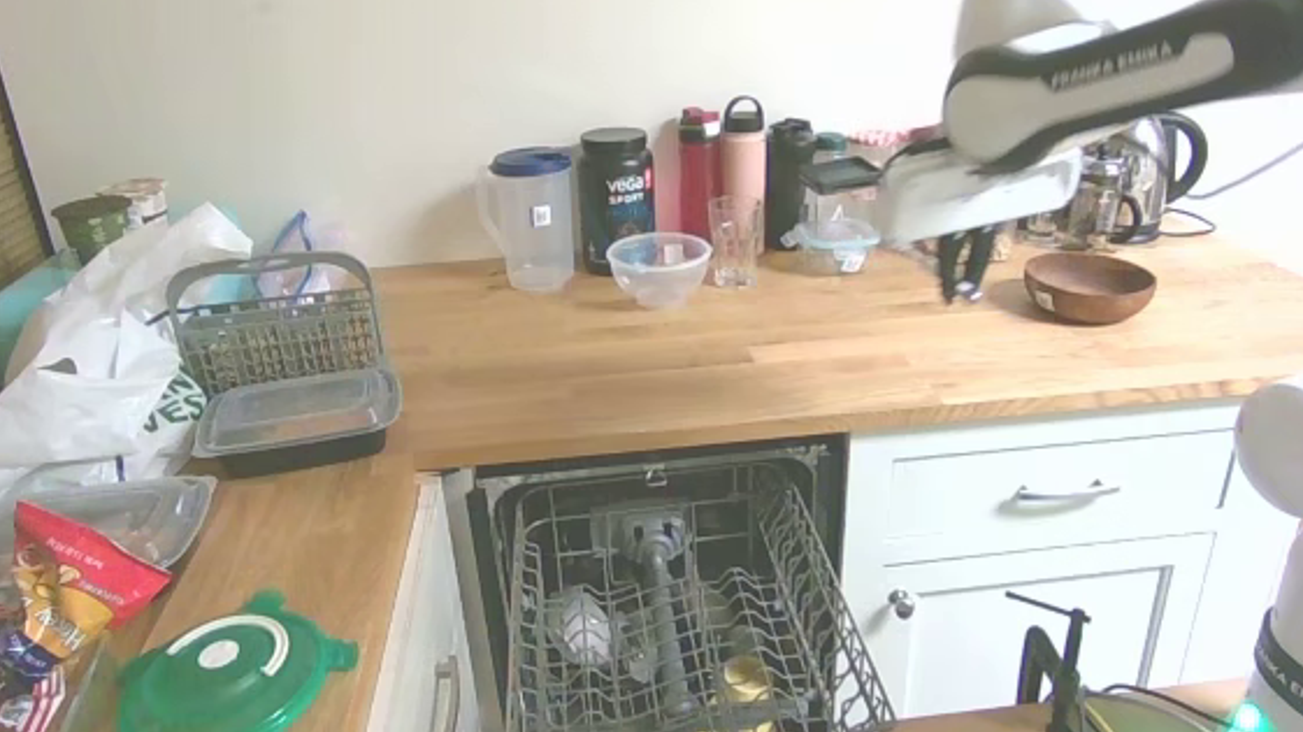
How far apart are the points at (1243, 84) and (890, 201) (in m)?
0.314
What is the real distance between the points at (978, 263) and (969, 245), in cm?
2.2
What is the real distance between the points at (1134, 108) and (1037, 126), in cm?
6.4
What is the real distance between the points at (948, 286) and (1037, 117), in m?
0.306
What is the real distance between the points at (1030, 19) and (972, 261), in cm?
26.3
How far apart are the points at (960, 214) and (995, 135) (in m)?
0.192
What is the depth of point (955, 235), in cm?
89.6
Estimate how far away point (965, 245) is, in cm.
90.6
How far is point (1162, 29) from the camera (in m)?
0.593
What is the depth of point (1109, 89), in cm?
62.5
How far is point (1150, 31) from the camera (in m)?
0.600
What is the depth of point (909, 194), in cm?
84.3
